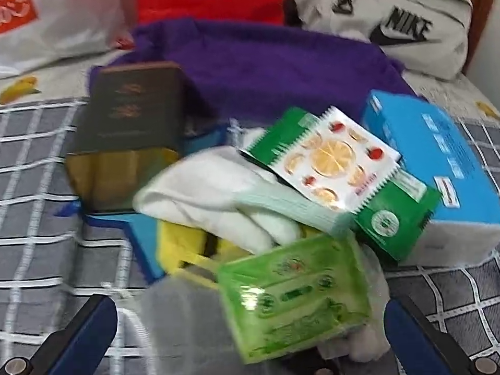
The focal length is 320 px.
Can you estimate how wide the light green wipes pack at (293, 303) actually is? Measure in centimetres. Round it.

About 8 cm

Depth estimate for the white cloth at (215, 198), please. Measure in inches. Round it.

About 7 in

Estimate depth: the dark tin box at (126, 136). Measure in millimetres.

About 188 mm

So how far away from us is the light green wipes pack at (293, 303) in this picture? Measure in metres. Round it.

About 0.15 m

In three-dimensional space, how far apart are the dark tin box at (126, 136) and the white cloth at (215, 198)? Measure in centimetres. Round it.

About 7 cm

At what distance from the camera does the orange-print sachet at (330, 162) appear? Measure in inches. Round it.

About 8 in

